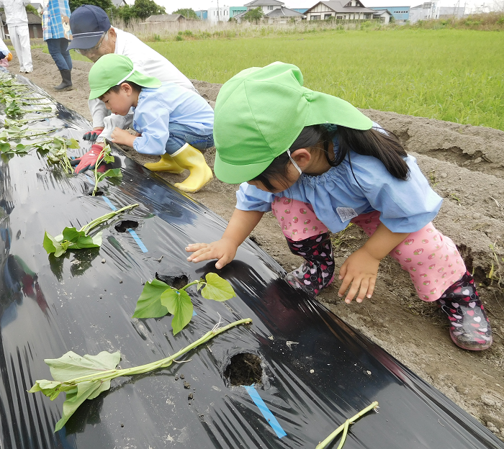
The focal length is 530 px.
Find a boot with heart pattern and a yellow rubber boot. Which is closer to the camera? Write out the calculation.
Boot with heart pattern: at (466, 315), depth ≈ 117.0 cm
Yellow rubber boot: at (194, 167), depth ≈ 182.1 cm
Depths: 117.0 < 182.1
Closer: boot with heart pattern
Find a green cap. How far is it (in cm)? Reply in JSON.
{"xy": [270, 119], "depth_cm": 92.1}
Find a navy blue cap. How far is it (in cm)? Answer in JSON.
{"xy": [88, 26], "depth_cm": 186.6}
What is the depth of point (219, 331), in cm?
96.9
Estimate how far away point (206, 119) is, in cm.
181.8
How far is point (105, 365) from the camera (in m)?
0.90
